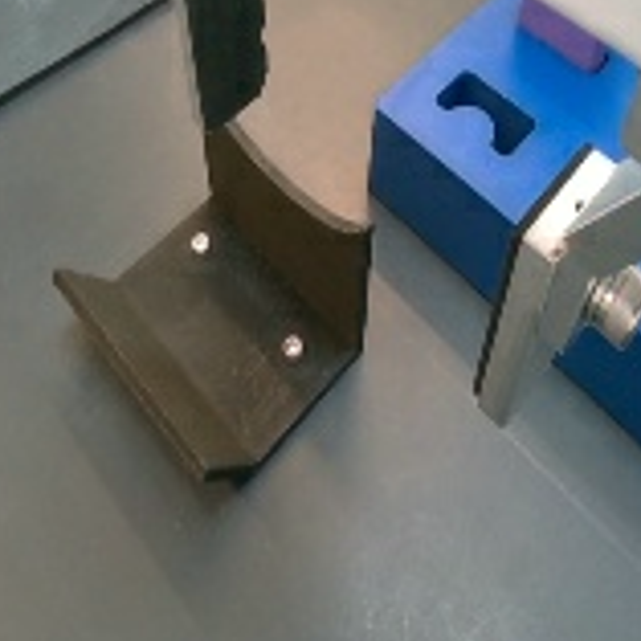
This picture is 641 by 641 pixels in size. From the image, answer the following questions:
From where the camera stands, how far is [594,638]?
0.28m

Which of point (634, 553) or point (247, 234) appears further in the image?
point (247, 234)

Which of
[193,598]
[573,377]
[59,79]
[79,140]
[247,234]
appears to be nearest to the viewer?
[193,598]

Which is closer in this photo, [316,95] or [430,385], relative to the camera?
[430,385]

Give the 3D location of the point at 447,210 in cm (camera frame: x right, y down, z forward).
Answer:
(7.0, -4.6, 35.4)

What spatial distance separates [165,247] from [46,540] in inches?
5.37

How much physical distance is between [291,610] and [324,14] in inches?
13.20

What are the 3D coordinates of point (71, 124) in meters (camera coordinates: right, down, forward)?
(-0.165, -0.097, 0.424)

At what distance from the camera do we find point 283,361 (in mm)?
334

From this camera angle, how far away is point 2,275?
0.37m

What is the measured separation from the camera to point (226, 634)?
27.7 centimetres

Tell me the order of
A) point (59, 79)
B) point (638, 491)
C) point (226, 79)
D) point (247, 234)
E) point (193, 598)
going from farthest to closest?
point (59, 79)
point (247, 234)
point (638, 491)
point (193, 598)
point (226, 79)

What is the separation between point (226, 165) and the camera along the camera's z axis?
0.35m

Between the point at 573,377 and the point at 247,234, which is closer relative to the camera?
the point at 573,377

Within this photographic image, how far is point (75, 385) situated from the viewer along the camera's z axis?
334mm

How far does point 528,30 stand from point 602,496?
215 millimetres

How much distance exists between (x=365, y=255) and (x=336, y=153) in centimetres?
13.3

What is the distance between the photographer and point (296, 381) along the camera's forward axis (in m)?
0.33

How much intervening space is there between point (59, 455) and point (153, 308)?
0.07 m

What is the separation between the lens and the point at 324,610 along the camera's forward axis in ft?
0.93

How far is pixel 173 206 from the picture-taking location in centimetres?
39.2

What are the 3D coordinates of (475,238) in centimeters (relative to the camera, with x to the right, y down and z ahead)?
(8.4, -3.3, 34.7)

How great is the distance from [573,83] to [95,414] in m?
0.30
